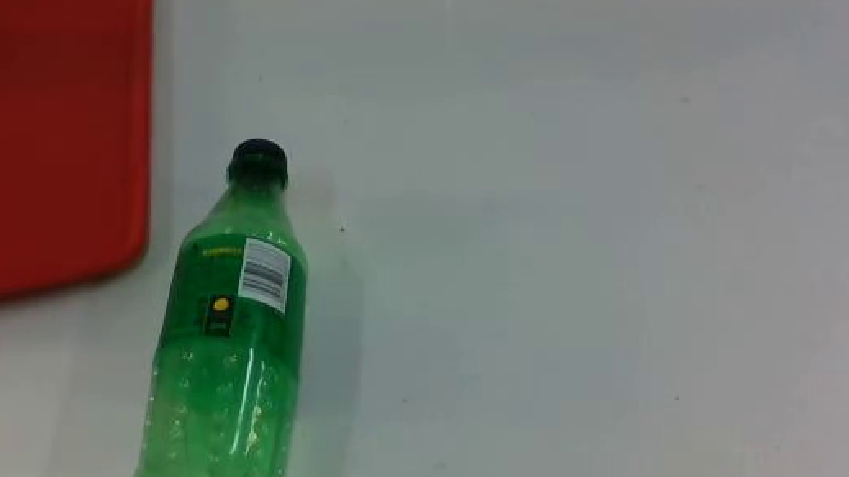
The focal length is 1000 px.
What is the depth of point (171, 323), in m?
0.426
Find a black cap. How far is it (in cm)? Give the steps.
Position in the image: (259, 163)
Edge pixels: (231, 158), (286, 165)
Size in the image = sqrt((286 - 231)**2 + (165 - 158)**2) = 55 px
Actual size ~ 2.9 cm
Depth = focal length * actual size / size in the image = 1000 * 2.9 / 55 = 52.7 cm
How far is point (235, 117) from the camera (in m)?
0.588
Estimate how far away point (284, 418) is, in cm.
41.2
